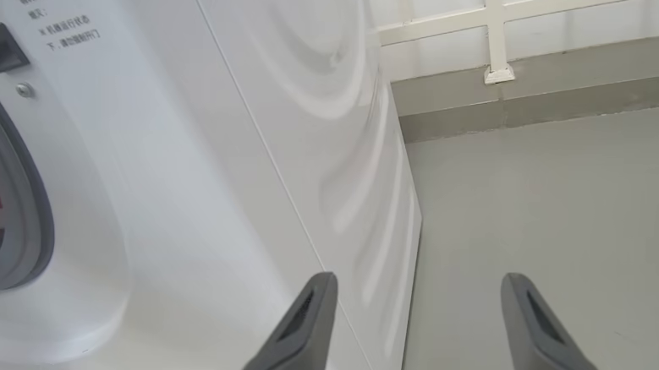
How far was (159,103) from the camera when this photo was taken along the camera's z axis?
0.213m

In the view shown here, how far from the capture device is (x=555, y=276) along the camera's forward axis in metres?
0.524

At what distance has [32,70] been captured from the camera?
243mm

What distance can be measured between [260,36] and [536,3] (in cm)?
80.9

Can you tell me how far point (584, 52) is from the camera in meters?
0.943

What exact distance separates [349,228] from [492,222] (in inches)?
14.80

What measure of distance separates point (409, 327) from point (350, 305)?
223 millimetres

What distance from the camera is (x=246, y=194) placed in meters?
0.250

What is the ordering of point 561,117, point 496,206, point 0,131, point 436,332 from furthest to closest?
point 561,117, point 496,206, point 436,332, point 0,131

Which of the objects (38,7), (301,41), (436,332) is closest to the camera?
(38,7)

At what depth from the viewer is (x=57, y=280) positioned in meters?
0.362

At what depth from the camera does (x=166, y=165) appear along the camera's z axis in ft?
0.768

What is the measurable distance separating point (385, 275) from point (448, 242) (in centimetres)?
23.4

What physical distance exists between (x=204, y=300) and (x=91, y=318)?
0.142 metres

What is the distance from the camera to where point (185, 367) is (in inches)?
14.31

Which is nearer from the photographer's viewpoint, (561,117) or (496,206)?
(496,206)

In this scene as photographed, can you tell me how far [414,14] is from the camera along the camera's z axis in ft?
3.183

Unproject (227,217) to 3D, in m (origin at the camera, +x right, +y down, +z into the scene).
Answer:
(-0.056, 0.019, 0.245)

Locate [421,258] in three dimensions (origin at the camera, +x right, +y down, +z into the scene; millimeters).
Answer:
(147, 119, 655)

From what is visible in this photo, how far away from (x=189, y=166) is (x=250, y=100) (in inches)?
2.29

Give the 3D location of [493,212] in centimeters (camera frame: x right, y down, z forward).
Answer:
(27.9, 4.6, 68.1)

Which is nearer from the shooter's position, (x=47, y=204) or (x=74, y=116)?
(x=74, y=116)
